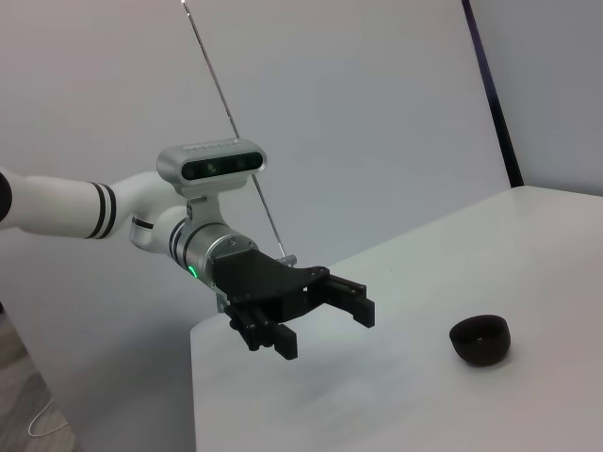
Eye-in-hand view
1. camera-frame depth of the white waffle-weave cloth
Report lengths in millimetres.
not in this picture
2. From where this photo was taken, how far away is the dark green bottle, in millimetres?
no dark green bottle in view
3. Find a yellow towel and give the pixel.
no yellow towel in this image
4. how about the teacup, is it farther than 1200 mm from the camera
no
